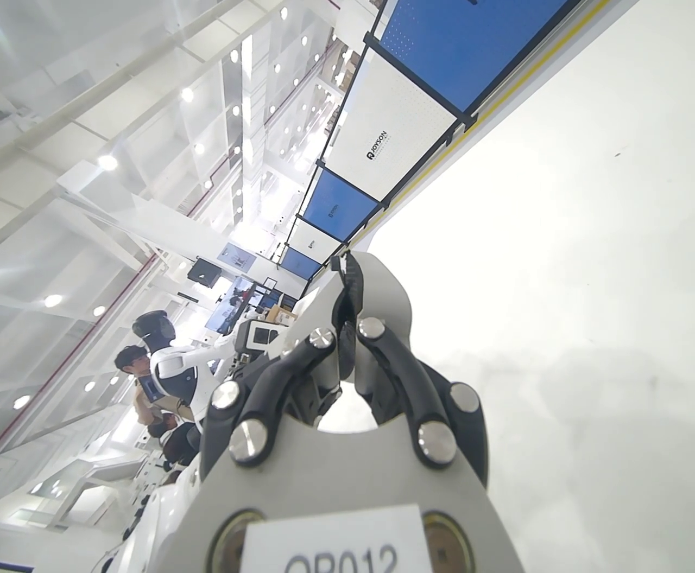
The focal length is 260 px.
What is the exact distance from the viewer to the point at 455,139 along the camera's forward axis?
224.3 cm

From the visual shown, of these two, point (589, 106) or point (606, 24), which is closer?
point (589, 106)

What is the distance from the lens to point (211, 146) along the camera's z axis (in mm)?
6090

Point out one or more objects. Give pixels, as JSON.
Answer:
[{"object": "zip tie", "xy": [337, 265]}]

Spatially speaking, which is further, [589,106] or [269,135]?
[269,135]

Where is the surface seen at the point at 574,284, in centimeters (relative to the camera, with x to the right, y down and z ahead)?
(16.3, 0.8, 17.8)

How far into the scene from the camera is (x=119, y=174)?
4.829m

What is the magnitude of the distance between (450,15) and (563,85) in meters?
2.090

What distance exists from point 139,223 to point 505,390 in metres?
6.422

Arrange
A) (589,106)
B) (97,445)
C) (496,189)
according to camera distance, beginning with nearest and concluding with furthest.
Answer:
(589,106) < (496,189) < (97,445)

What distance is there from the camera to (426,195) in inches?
20.43

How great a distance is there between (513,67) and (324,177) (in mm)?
2109

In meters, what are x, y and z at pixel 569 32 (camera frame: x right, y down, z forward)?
(1.303, -1.443, 1.450)

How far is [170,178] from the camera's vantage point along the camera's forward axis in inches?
225.18

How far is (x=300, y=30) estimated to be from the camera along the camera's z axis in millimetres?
6212

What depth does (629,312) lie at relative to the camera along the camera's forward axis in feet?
0.472

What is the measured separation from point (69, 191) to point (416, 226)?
629.4cm

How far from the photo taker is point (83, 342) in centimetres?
506.6
